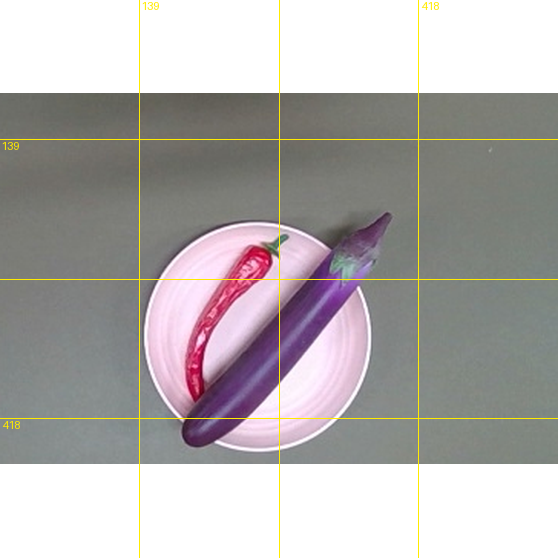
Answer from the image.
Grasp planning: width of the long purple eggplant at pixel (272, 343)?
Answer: Close to 0.035m.
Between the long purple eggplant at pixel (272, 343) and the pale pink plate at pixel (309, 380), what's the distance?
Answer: My estimate is 0.081m.
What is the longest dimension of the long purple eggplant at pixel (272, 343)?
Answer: Estimated 0.248m.
